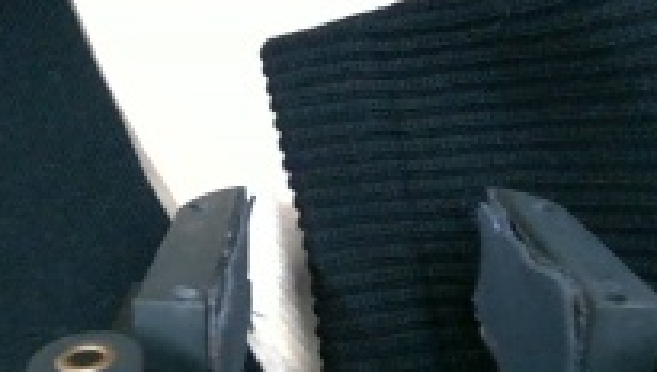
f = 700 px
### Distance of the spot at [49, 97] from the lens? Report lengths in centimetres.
approx. 12.7 cm

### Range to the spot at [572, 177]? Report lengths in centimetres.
approx. 10.1 cm

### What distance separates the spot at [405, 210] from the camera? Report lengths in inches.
approx. 3.9 in

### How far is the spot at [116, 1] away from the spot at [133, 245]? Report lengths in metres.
approx. 0.056 m

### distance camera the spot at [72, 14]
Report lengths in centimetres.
approx. 13.3 cm

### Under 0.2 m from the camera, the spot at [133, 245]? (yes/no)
yes

